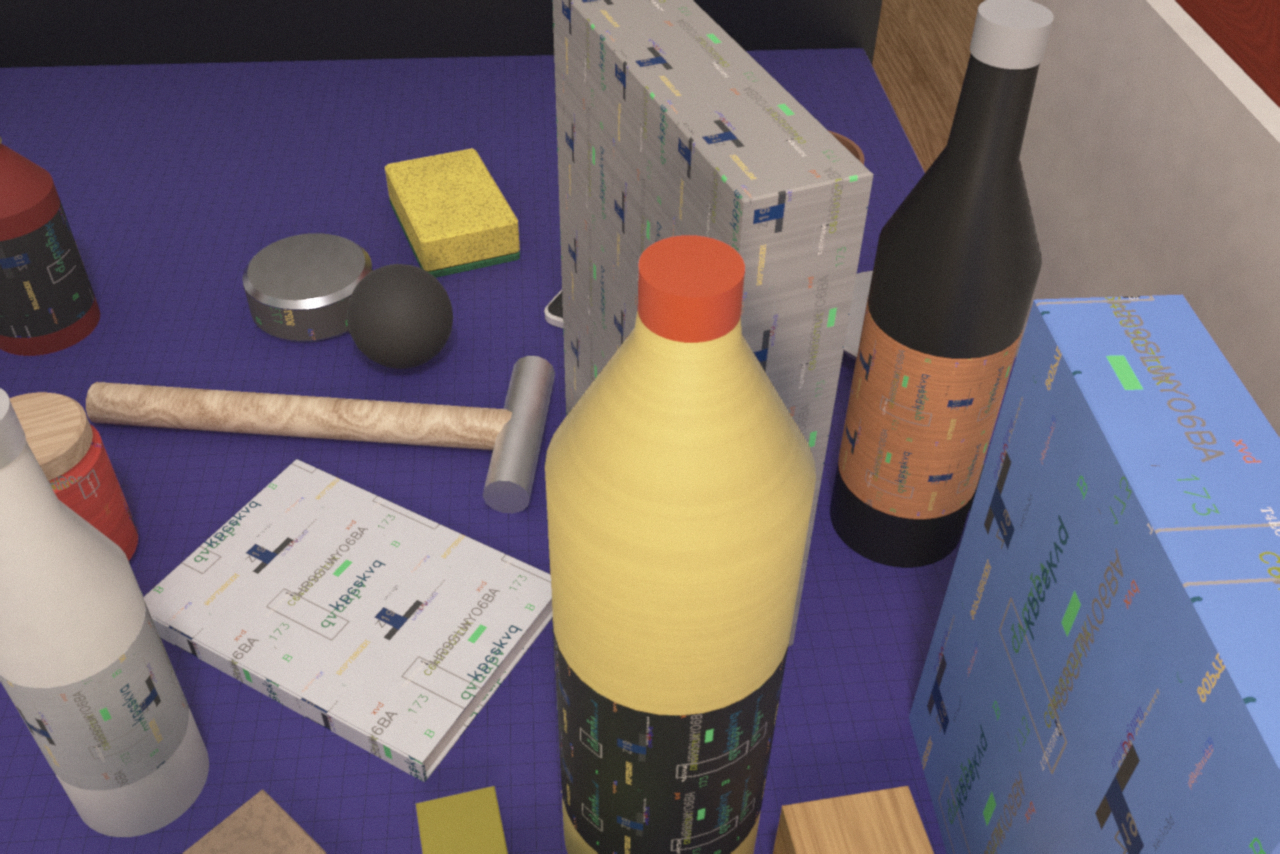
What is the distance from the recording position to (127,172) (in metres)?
0.952

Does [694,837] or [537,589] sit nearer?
[694,837]

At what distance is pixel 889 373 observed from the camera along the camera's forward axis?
58.5 centimetres

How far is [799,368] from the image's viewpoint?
19.16 inches

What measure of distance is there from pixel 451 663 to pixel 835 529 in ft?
0.757

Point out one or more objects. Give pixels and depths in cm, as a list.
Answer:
- hammer [358, 421]: 71.3 cm
- bottle [945, 312]: 54.6 cm

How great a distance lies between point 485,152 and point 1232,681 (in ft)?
2.591

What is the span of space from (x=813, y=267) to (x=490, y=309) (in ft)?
1.358

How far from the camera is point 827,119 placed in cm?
103.4

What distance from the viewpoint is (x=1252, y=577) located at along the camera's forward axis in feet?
1.071

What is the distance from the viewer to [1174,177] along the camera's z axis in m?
0.819

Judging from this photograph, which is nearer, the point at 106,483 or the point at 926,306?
the point at 926,306

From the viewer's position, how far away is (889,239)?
55.9 cm

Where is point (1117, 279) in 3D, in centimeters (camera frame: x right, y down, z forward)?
(36.1, -11.1, 90.7)

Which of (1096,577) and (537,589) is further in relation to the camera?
(537,589)

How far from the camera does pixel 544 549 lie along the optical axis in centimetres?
67.0

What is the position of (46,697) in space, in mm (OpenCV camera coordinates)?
(-231, 105, 467)

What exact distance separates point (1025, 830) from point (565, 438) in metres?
0.231
